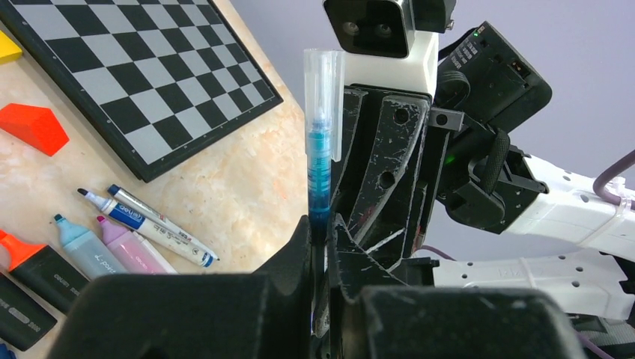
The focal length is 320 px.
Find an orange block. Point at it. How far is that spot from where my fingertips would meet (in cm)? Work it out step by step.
Where the fingertips would meet: at (322, 221), depth ~ 14.9 cm
Orange block: at (29, 121), depth ~ 26.0 cm
Forward = object depth - fingertip depth = 26.0 - 14.9 = 11.1 cm
Right of the fingertips ~ -23.8 cm
Down from the fingertips ~ -6.6 cm
Distance = sqrt(forward**2 + right**2 + down**2) = sqrt(11.1**2 + (-23.8)**2 + (-6.6)**2) = 27.1 cm
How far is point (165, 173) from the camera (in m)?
0.360
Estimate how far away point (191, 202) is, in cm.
36.9
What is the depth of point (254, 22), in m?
0.685
